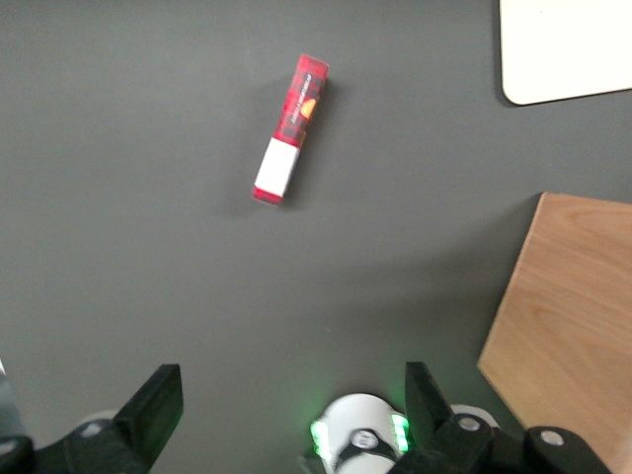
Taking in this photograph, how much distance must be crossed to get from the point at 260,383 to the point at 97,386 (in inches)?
12.56

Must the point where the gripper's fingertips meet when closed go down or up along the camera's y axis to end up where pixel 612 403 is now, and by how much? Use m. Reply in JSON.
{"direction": "down", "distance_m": 0.135}

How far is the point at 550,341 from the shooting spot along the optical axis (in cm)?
56.0

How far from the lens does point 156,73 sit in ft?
2.00

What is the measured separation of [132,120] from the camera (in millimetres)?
626

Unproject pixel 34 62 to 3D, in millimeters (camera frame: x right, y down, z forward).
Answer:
(-450, -284, 603)

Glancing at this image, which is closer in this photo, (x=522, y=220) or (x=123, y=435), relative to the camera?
(x=123, y=435)

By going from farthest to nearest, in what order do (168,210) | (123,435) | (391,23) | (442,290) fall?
(442,290), (168,210), (391,23), (123,435)

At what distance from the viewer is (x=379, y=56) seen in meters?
0.61

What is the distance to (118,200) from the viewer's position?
0.66 metres

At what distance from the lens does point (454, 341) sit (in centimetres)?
73.2

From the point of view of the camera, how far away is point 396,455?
64.1 cm

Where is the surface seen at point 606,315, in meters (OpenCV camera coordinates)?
(0.360, 0.092, 0.476)

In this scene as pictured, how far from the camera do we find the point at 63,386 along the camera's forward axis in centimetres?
74.3

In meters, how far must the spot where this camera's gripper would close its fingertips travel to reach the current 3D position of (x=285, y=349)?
0.59

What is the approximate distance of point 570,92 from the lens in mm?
619

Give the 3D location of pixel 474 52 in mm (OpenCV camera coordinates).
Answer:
(249, -303, 609)

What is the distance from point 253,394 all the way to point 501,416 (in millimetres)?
504

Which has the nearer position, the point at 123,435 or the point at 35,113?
the point at 123,435

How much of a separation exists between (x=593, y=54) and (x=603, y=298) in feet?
1.30

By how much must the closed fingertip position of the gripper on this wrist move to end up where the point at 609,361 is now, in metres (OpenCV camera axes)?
(0.362, 0.092, 0.294)

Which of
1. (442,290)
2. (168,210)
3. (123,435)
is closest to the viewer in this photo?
(123,435)

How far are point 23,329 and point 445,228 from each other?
801 mm

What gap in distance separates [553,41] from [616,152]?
219 millimetres

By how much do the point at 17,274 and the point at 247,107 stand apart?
0.51 meters

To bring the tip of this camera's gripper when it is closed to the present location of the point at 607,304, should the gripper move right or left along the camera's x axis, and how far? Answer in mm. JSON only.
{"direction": "right", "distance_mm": 375}
